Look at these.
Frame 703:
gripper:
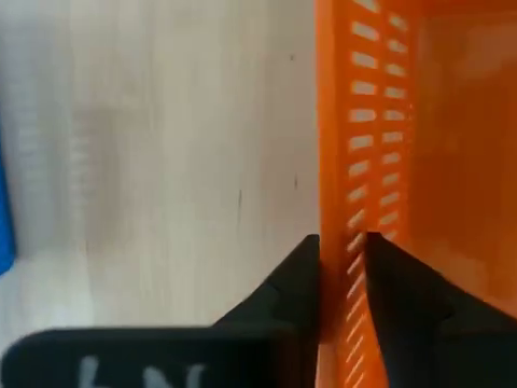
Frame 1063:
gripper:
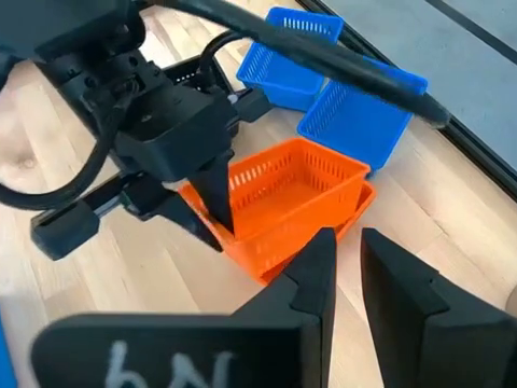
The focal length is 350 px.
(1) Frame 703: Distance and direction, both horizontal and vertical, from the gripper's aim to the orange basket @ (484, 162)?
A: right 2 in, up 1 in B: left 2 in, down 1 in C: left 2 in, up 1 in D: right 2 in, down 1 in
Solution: A
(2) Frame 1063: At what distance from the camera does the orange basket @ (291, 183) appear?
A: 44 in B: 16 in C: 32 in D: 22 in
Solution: B
